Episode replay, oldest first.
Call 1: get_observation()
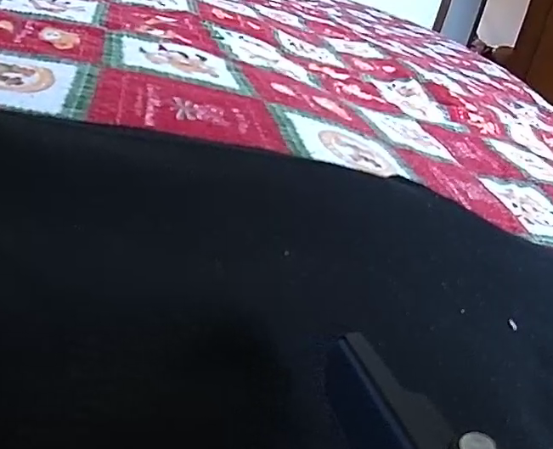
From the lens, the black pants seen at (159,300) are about 4.9 inches away.
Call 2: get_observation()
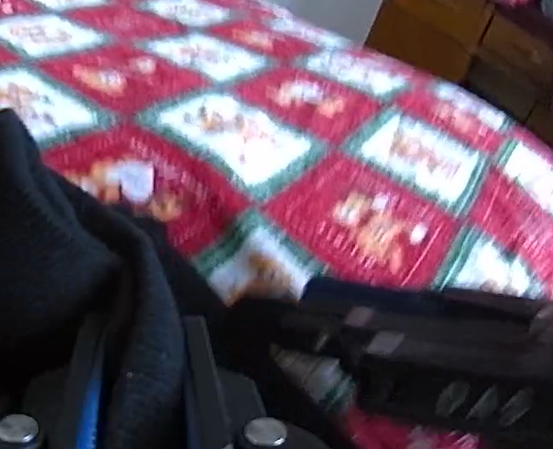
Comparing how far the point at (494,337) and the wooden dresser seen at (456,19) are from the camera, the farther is the wooden dresser seen at (456,19).
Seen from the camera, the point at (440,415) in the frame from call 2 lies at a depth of 4.7 inches.
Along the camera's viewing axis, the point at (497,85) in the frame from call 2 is 59.2 inches out.
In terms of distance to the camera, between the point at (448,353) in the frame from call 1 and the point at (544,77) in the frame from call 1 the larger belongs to the point at (544,77) in the frame from call 1.
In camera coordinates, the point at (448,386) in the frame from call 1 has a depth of 6.0 inches.
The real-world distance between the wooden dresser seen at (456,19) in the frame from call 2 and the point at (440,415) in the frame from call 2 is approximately 61.4 inches.
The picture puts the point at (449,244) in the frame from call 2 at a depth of 11.8 inches.
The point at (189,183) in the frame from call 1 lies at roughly 6.0 inches from the camera.
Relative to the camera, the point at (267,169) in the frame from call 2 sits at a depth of 12.0 inches.
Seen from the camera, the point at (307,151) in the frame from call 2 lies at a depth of 13.2 inches.
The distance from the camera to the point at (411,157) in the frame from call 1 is 13.8 inches.
